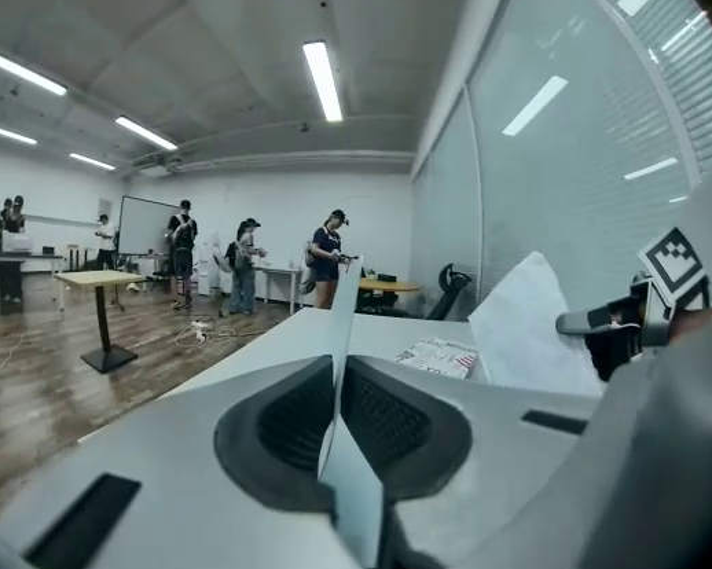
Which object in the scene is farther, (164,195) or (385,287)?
(164,195)

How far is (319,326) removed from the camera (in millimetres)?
817

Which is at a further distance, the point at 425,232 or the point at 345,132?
the point at 345,132

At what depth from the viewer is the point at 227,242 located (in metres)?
3.708

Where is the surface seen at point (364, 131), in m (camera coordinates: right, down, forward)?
(0.233, -2.871, 3.295)

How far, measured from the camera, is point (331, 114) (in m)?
2.132

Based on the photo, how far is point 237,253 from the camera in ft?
9.296

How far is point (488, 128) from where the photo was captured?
94.6 centimetres

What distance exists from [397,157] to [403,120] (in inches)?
29.21

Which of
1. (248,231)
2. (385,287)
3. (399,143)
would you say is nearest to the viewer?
(385,287)

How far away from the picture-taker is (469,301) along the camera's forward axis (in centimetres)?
133.3

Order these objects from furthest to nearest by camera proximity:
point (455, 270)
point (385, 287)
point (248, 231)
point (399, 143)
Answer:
point (399, 143)
point (248, 231)
point (385, 287)
point (455, 270)

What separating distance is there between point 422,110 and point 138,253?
15.925ft

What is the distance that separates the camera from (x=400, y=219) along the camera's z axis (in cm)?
348.8

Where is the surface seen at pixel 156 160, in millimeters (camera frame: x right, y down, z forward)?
(-4681, -2810, 3016)

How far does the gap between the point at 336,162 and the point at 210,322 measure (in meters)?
3.471

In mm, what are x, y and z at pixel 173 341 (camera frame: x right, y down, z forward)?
(-1882, 672, 1708)

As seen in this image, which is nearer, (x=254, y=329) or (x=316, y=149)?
(x=254, y=329)

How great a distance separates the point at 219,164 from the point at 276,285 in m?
2.797

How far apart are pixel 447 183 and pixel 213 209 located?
446.2cm

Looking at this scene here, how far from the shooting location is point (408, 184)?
3.447 m

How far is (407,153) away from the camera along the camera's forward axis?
2.918 metres

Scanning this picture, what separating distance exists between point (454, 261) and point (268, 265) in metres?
3.207
